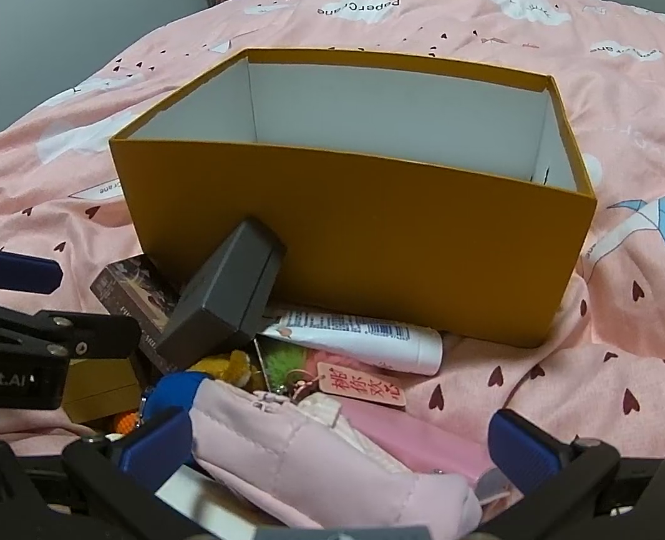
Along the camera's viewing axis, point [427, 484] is 0.119 metres out.
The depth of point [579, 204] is 0.210 metres.
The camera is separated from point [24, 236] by 0.342 metres.
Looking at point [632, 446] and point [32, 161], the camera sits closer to point [632, 446].
